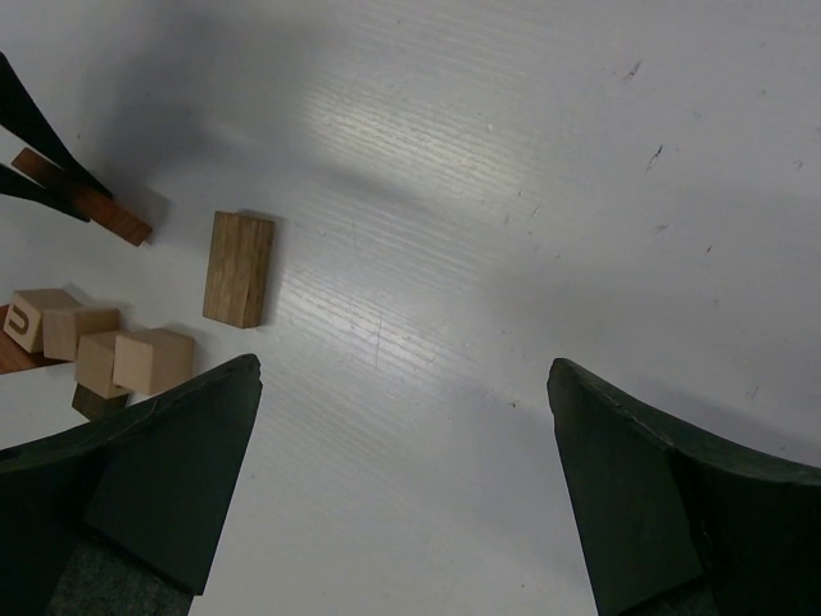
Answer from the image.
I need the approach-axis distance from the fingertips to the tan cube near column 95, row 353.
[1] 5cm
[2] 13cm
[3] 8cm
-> 3
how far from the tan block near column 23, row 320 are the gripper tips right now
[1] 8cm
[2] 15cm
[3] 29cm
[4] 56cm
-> 3
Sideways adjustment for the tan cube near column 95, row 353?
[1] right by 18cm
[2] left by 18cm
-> 2
